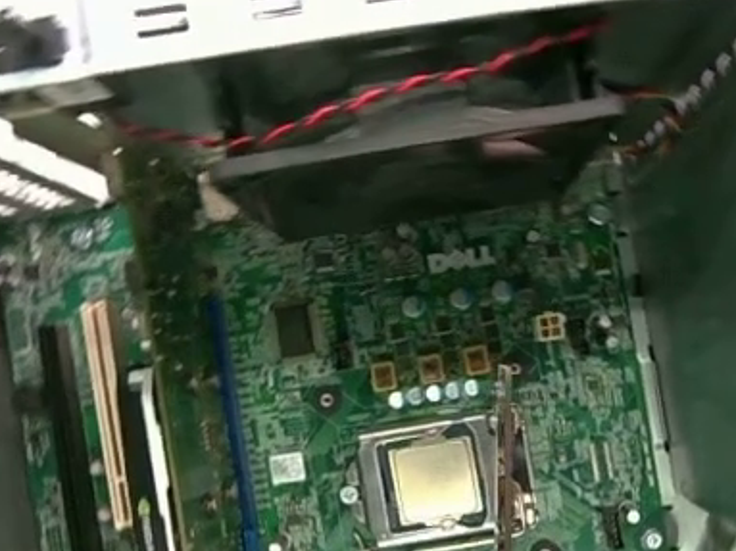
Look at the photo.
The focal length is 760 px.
Which one's nearer, pixel (x=344, y=2) or pixel (x=698, y=542)? pixel (x=344, y=2)
depth of pixel (x=466, y=244)
Round it. around 0.31 metres
How far is pixel (x=698, y=542) away from pixel (x=389, y=229)? Round it. around 0.18 metres
How much more depth does pixel (x=64, y=469) have than pixel (x=321, y=125)? Round it. around 0.14 metres
the depth at pixel (x=389, y=229)? Round it. around 0.31 metres
